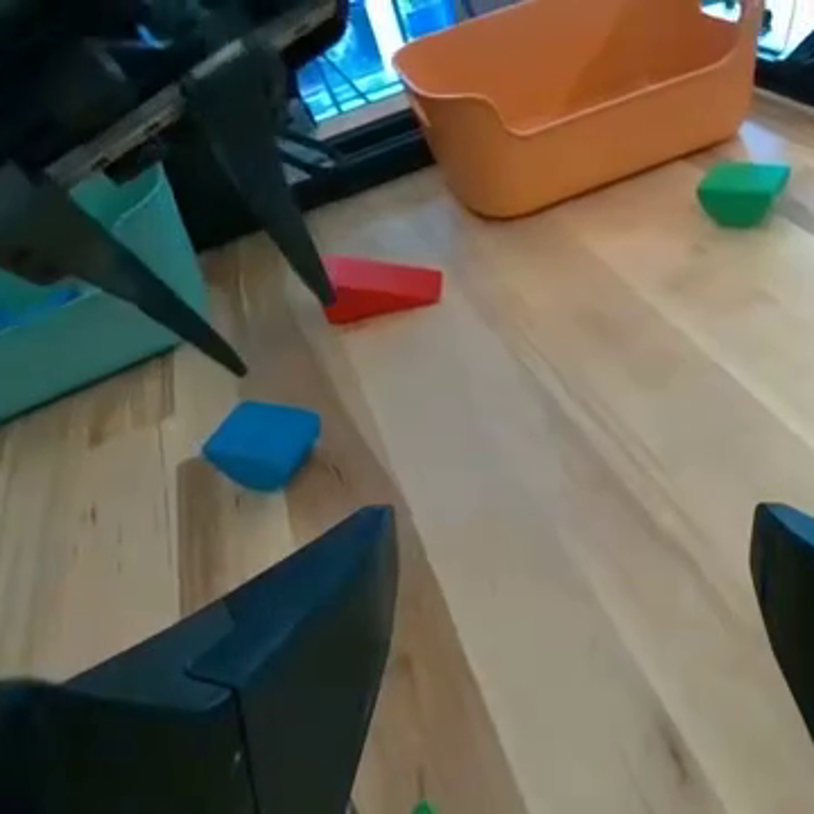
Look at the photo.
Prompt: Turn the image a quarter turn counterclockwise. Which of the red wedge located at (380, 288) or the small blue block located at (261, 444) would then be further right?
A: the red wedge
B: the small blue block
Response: B: the small blue block

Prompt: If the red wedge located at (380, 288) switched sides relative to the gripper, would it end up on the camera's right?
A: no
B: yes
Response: B: yes

